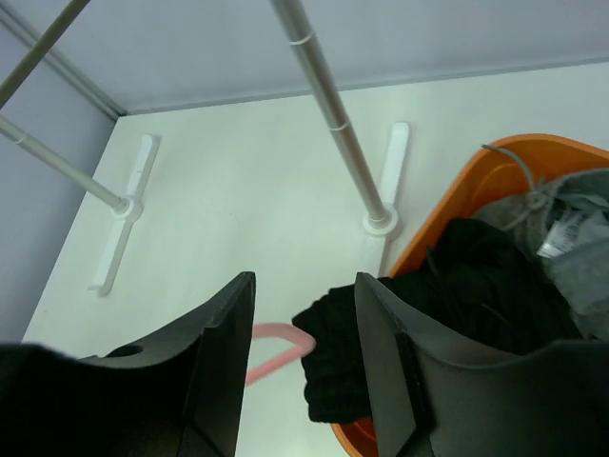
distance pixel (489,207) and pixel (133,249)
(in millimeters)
roughly 637 millimeters

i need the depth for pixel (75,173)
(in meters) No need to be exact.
That's 0.64 meters.

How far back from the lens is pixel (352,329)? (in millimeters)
341 millimeters.

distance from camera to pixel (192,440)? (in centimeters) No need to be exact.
Roughly 7 centimeters from the viewpoint.

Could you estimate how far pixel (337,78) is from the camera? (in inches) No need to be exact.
Pixel (337,78) sits about 29 inches away.

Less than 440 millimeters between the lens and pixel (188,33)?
No

